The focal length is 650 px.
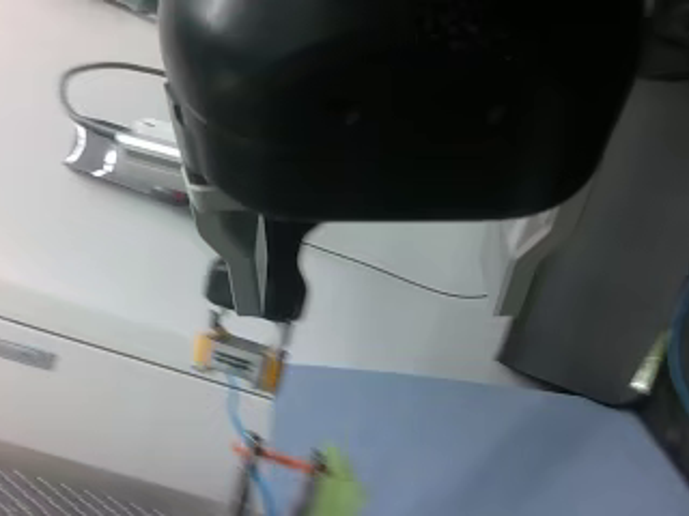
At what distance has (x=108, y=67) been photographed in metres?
1.27

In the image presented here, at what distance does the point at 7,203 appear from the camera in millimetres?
1229

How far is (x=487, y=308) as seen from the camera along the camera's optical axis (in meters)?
1.36

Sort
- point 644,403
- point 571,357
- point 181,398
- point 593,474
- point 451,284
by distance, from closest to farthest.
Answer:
point 593,474
point 181,398
point 644,403
point 571,357
point 451,284

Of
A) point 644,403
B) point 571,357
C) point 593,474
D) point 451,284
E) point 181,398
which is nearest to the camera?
point 593,474

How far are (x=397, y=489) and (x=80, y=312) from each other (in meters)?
0.69

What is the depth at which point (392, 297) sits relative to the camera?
1.31 m

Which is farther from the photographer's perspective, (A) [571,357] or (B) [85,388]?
(A) [571,357]

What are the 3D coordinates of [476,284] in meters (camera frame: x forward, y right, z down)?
(1.352, 0.272, 0.056)

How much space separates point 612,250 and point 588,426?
1.138 ft

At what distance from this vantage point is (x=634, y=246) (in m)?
1.24

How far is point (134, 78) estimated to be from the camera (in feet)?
4.21

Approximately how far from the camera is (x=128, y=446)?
41.23 inches

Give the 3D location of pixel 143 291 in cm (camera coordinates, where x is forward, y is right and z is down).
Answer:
(128.8, -40.0, 6.6)

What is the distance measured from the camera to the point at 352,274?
1.29 meters

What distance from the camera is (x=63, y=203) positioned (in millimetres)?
1256

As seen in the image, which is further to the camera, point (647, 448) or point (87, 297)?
point (87, 297)

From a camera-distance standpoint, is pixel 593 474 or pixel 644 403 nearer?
pixel 593 474

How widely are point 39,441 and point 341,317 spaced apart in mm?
575

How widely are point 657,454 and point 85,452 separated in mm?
926

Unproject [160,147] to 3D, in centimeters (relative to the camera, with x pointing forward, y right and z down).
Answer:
(125.8, -35.4, -21.3)

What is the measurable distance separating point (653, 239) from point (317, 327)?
64.3 cm

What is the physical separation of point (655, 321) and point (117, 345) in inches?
36.69
